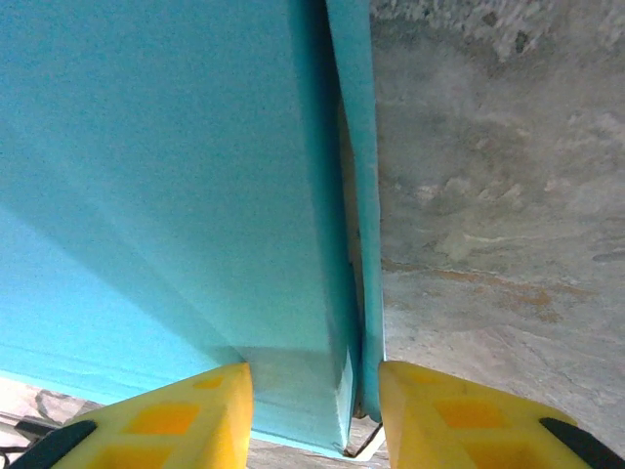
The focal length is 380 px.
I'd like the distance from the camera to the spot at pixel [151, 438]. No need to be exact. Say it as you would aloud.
Six centimetres.
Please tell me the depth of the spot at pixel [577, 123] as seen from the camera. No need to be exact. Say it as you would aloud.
Seven centimetres.
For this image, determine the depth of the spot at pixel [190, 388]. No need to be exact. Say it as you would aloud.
Eight centimetres.
